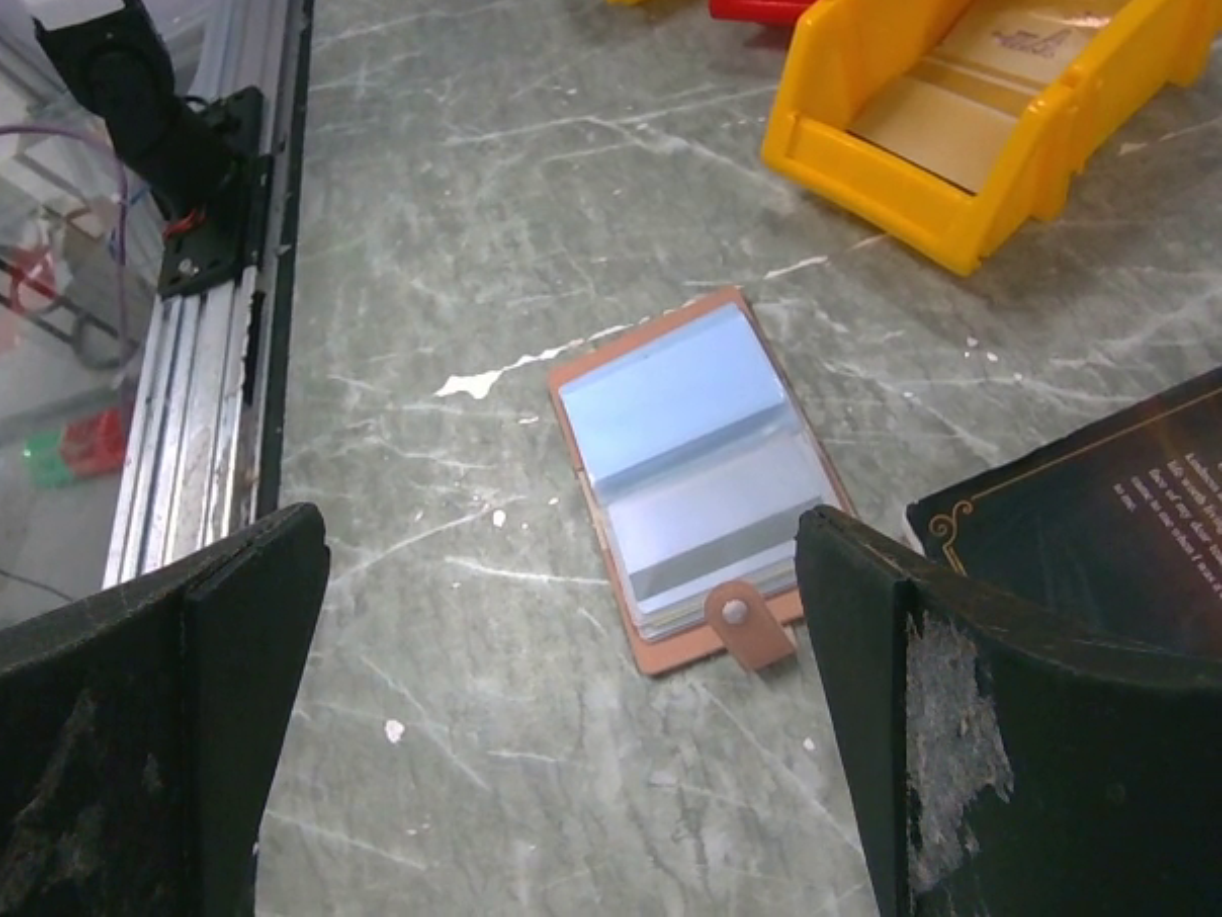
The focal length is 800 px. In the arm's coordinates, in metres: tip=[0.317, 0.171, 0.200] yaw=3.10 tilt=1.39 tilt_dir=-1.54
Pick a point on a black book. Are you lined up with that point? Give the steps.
Black book: pixel (1097, 527)
Where the gripper would land if it went straight down: (760, 688)
Offset right in the picture ≈ 0.124 m
Offset up in the picture ≈ 0.043 m
Picture right, in the arm's axes = (cos(yaw), sin(yaw)) = (cos(3.10), sin(3.10)) = (-0.999, 0.042)
Picture up, in the arm's axes = (-sin(yaw), cos(yaw)) = (-0.042, -0.999)
Move = offset right × picture right + offset up × picture up = 0.124 × (-0.999, 0.042) + 0.043 × (-0.042, -0.999) = (-0.126, -0.038) m
New position = tip + move = (0.317, 0.171) + (-0.126, -0.038) = (0.191, 0.133) m
Distance to move = √((-0.126)² + (-0.038)²) = 0.132 m
Lined up (within 0.02 m)? 0.132 ≥ 0.02, so no
